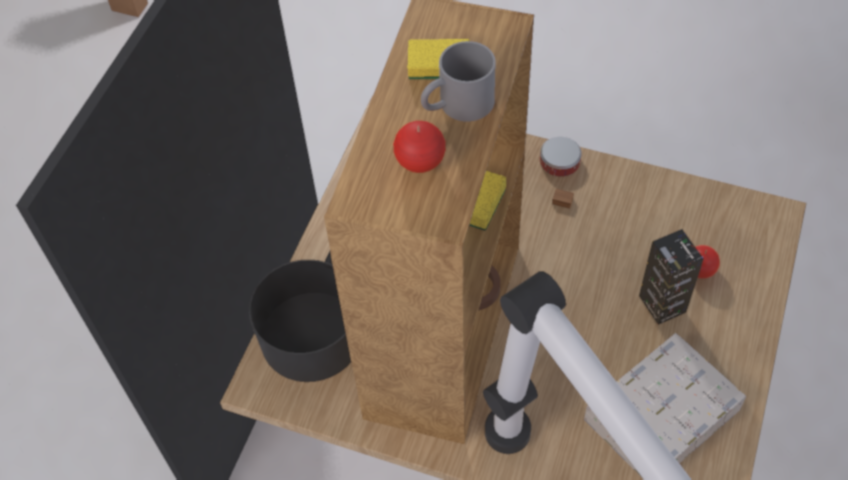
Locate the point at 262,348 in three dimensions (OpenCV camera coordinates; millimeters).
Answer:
(-294, 197, 2014)

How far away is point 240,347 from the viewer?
2625 mm

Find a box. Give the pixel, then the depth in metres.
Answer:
[676, 398], 1.939 metres

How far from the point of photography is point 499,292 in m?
2.128

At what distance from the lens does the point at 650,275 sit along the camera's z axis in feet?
6.666

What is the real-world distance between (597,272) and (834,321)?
1143mm

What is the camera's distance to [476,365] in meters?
2.048

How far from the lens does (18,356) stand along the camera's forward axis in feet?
9.893

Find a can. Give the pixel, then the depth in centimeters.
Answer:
[560,156], 227.5 centimeters

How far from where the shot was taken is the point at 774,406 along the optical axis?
2.856 m

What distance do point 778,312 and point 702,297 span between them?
0.467ft

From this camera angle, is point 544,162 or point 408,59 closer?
point 408,59

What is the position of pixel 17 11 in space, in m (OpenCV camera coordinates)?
(-1.381, -0.776, 3.759)

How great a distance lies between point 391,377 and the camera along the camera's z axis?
5.980 ft

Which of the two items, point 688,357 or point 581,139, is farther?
point 581,139

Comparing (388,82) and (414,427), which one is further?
(414,427)

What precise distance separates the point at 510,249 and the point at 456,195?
72.0 centimetres

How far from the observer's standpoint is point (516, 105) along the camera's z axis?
1.838 metres

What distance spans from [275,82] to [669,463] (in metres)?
1.333
